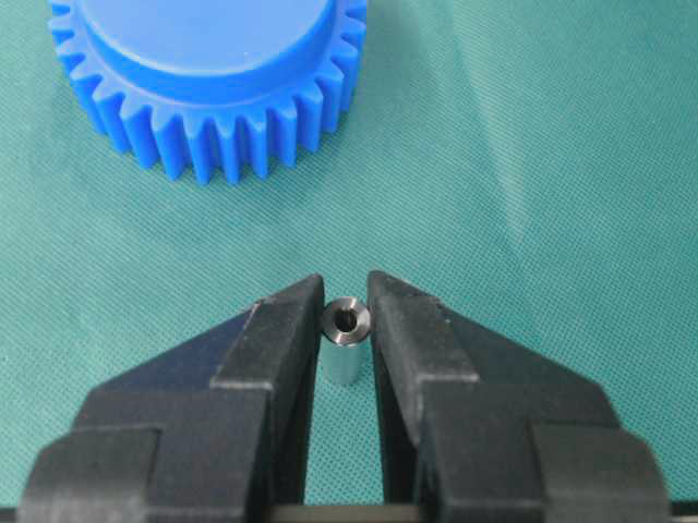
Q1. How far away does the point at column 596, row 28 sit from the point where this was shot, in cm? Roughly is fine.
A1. Approximately 23 cm.

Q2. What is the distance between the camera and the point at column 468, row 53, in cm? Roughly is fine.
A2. Approximately 22 cm.

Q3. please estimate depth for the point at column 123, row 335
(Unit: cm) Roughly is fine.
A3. Approximately 19 cm.

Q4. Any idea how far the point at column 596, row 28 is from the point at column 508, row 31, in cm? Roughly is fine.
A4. Approximately 3 cm.

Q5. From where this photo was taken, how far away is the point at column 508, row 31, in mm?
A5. Approximately 229 mm.

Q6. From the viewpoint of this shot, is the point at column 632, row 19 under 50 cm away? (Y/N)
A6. Y.

